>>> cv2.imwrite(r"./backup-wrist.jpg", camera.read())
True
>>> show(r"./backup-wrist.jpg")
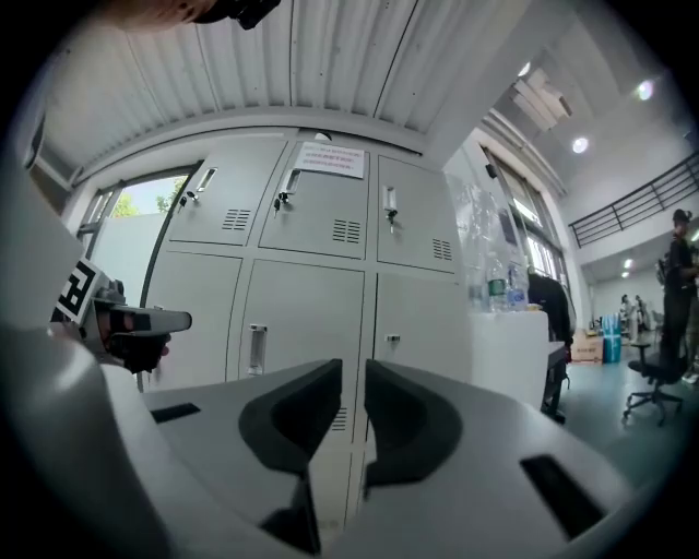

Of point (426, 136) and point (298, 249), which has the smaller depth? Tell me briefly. Point (298, 249) is closer.
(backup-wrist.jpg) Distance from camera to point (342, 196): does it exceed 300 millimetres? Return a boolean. True
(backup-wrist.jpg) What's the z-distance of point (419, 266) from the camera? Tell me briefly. The camera is 429 millimetres from point (419, 266).
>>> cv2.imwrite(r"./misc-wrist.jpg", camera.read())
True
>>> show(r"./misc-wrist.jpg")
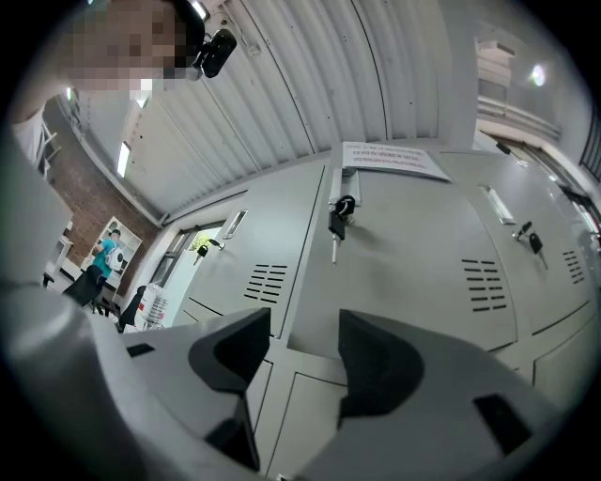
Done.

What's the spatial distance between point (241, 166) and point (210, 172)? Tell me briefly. They're about 594 millimetres apart.
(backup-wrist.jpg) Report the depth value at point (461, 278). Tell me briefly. 450 millimetres, roughly.
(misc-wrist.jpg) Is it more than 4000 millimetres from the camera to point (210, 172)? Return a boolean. False
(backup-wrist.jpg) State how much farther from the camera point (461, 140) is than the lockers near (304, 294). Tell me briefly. Point (461, 140) sits 614 millimetres further back.
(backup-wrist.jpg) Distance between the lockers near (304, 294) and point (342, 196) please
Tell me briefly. ~291 millimetres
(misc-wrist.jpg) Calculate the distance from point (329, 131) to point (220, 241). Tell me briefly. About 1382 millimetres.
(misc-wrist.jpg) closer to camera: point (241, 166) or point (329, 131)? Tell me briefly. I'd say point (329, 131).
